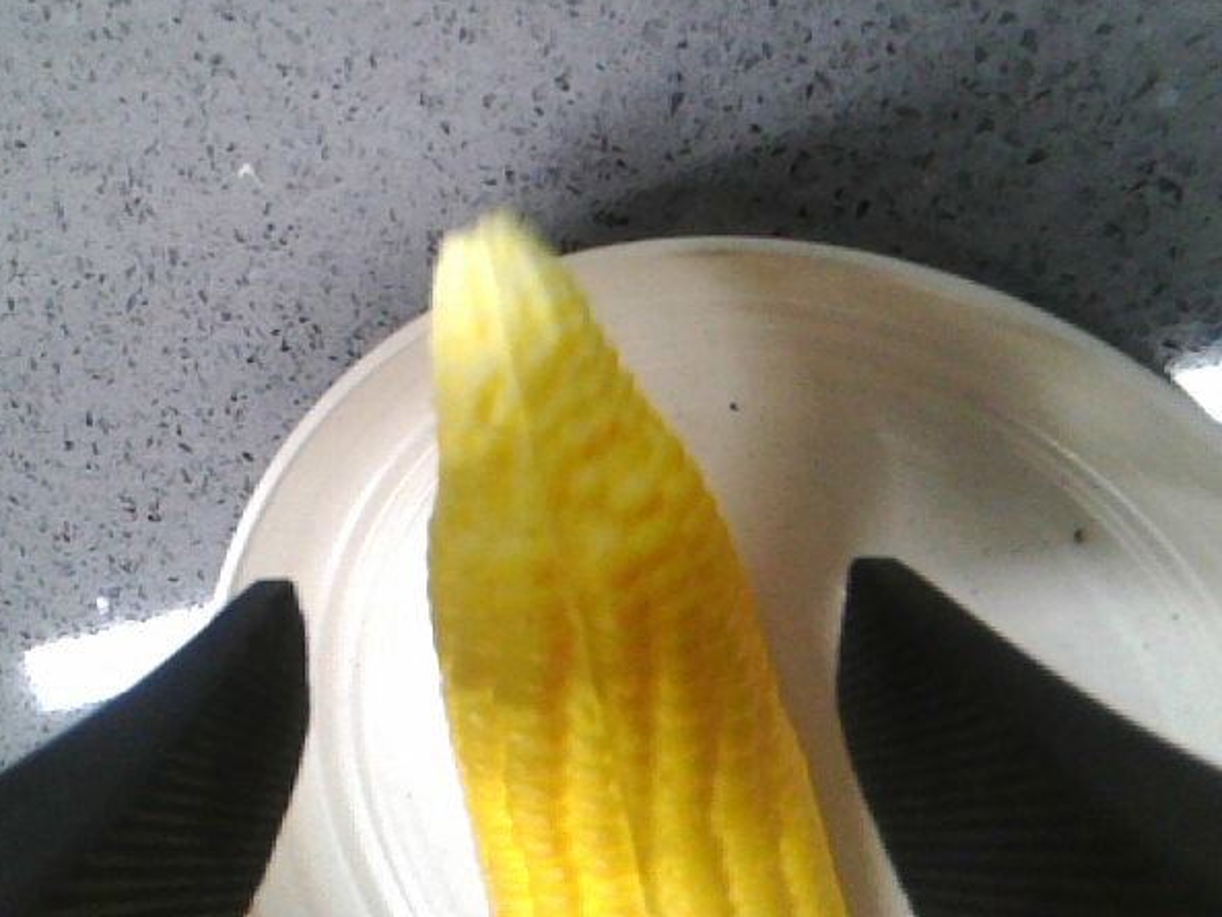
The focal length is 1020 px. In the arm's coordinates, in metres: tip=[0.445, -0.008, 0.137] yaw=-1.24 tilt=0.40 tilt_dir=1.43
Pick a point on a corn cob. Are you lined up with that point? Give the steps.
Corn cob: pixel (596, 650)
Where the gripper would land: (594, 610)
Offset right in the image ≈ 0.000 m
Offset up in the image ≈ -0.005 m
Image right, in the arm's axes = (cos(yaw), sin(yaw)) = (cos(-1.24), sin(-1.24)) = (0.325, -0.946)
Image up, in the arm's axes = (-sin(yaw), cos(yaw)) = (0.946, 0.325)
Move = offset right × image right + offset up × image up = 0.000 × (0.325, -0.946) + (-0.005) × (0.946, 0.325) = (-0.005, -0.002) m
New position = tip + move = (0.445, -0.008) + (-0.005, -0.002) = (0.440, -0.010) m
Distance to move = √((-0.005)² + (-0.002)²) = 0.005 m
Lined up (within 0.02 m)? 0.005 < 0.02, so yes
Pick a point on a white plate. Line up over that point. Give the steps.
White plate: pixel (926, 382)
Where the gripper would land: (594, 610)
Offset right in the image ≈ 0.037 m
Offset up in the image ≈ 0.023 m
Image right, in the arm's axes = (cos(yaw), sin(yaw)) = (cos(-1.24), sin(-1.24)) = (0.325, -0.946)
Image up, in the arm's axes = (-sin(yaw), cos(yaw)) = (0.946, 0.325)
Move = offset right × image right + offset up × image up = 0.037 × (0.325, -0.946) + 0.023 × (0.946, 0.325) = (0.034, -0.028) m
New position = tip + move = (0.445, -0.008) + (0.034, -0.028) = (0.479, -0.036) m
Distance to move = √(0.034² + (-0.028)²) = 0.044 m
Lined up before the move (within 0.02 m)? 0.044 ≥ 0.02, so no
